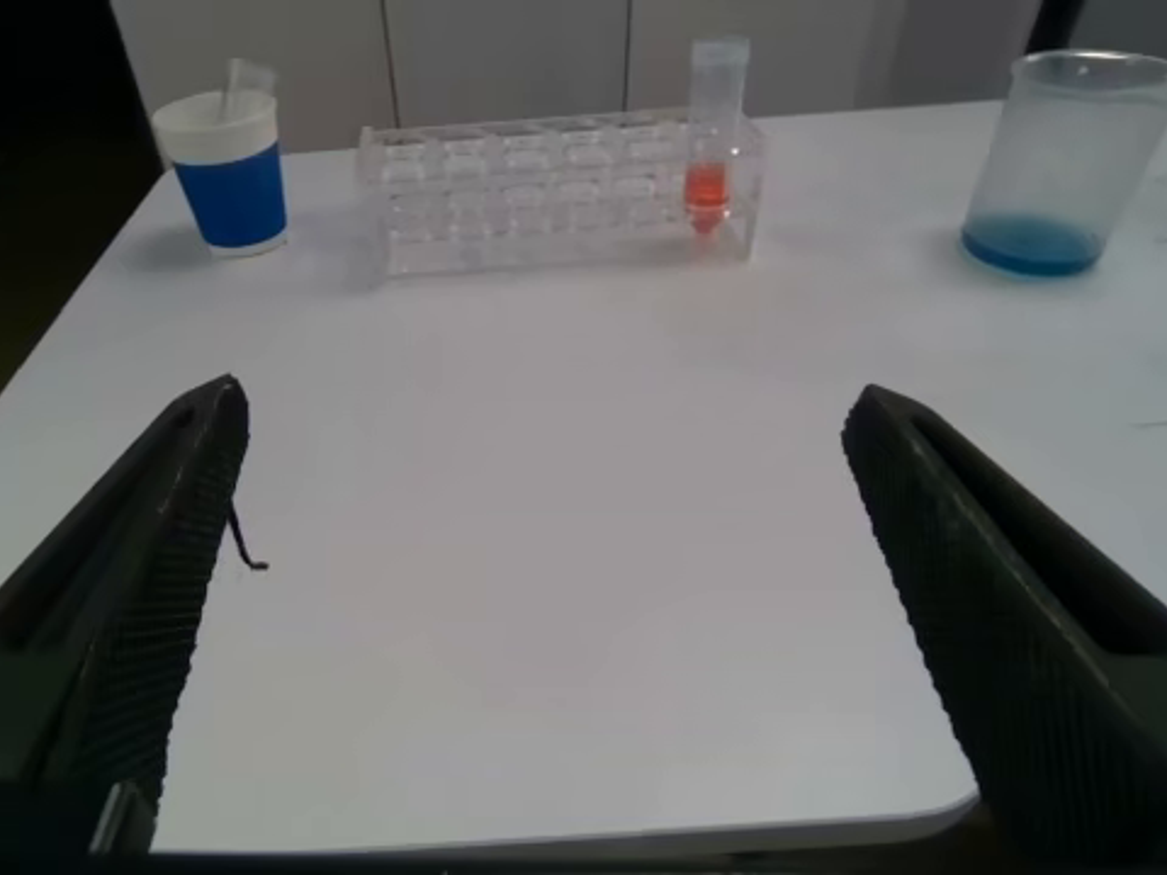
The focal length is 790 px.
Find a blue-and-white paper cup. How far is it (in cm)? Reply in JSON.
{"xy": [224, 149], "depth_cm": 48.3}
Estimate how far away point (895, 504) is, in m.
0.105
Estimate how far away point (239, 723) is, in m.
0.270
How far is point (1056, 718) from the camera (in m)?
0.074
